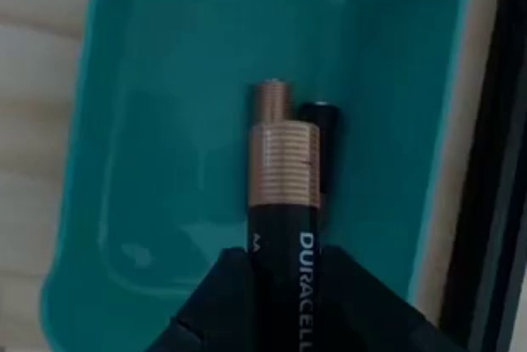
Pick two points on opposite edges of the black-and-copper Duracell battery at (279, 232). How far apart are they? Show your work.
Physical size ~ 1.2 cm
Edges: (249, 232), (317, 232)
Size in the image = 317 - 249 = 68 px
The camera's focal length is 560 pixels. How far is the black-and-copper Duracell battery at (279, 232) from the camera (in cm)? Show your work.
Depth = focal length * physical size / size in the image = 560 * 1.2 / 68 = 9.9 cm
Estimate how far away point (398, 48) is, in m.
0.182
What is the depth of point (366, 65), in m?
0.197
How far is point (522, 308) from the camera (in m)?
0.242
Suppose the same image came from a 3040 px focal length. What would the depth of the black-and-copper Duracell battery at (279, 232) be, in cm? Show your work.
Depth = focal length * physical size / size in the image = 3040 * 1.2 / 68 = 53.6 cm
